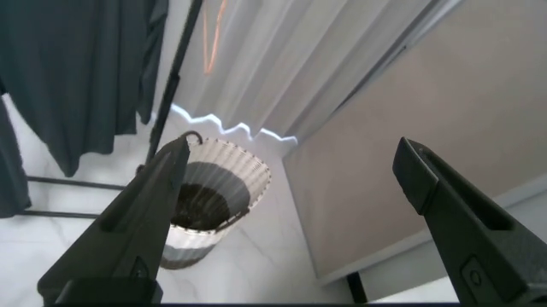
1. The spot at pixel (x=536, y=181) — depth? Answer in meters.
0.827
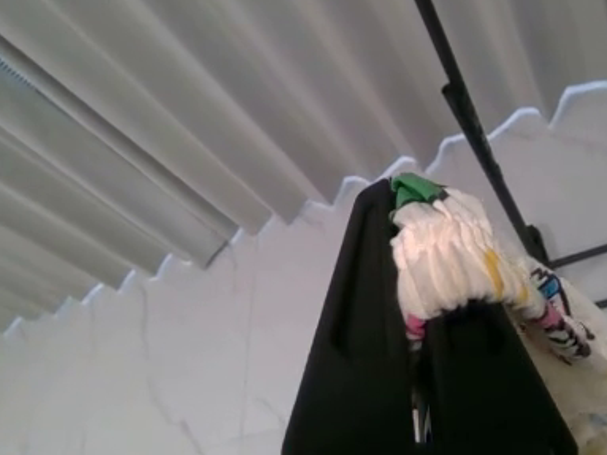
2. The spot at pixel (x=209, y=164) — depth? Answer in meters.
1.708
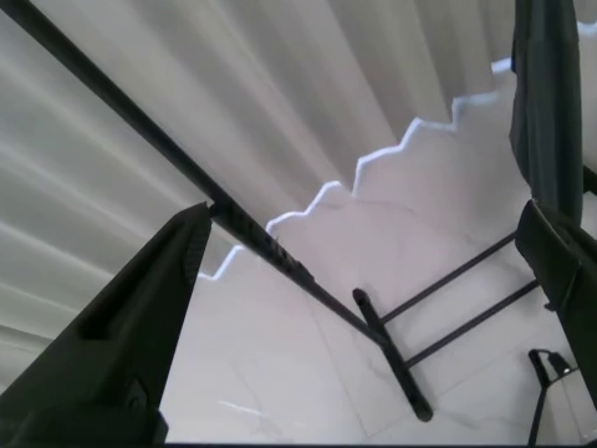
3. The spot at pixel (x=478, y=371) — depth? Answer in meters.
0.954
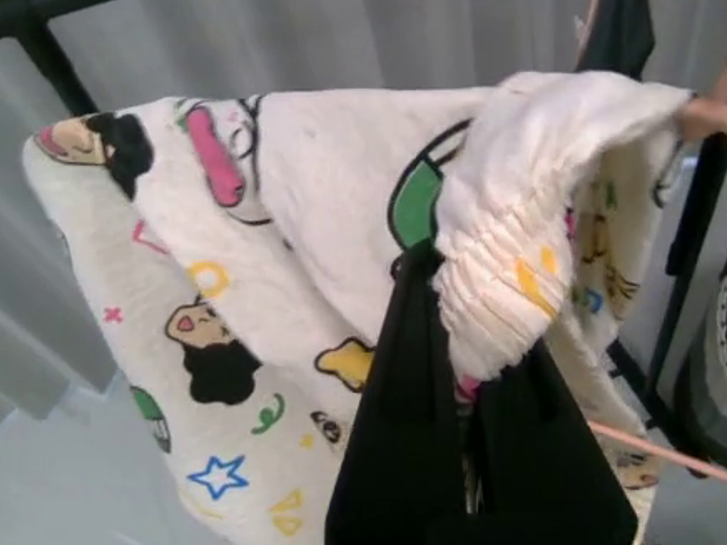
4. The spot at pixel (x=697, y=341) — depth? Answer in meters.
0.984
